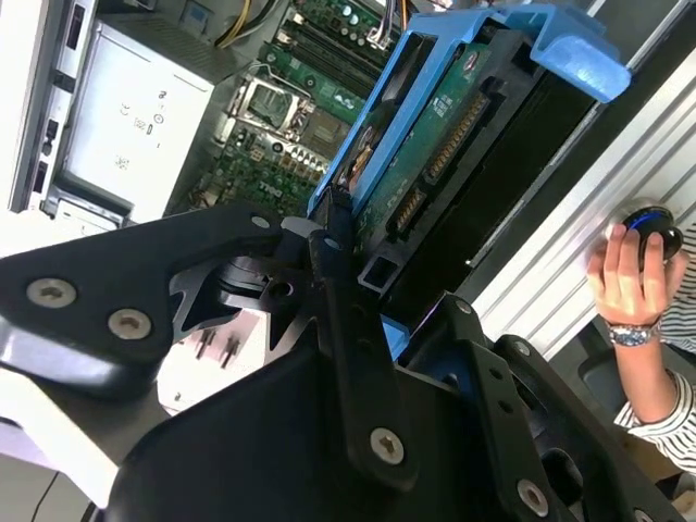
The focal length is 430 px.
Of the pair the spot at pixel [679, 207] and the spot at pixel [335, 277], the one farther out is the spot at pixel [679, 207].
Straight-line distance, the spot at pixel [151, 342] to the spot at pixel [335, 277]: 4.5 cm.
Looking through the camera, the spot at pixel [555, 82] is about 10.2 cm away.
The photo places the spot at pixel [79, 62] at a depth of 27.6 cm.
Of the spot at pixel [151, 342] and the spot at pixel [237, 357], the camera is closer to the spot at pixel [151, 342].
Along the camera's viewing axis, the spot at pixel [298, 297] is 11.3 cm out.
